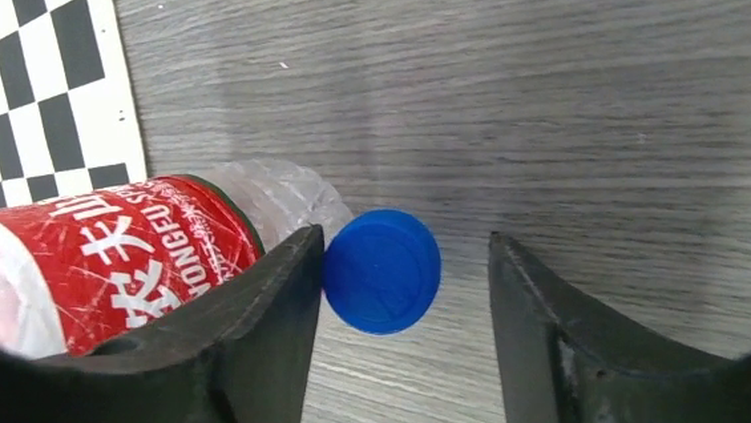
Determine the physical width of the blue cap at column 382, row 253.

2.8 cm

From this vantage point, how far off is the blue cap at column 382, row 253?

13.4 cm

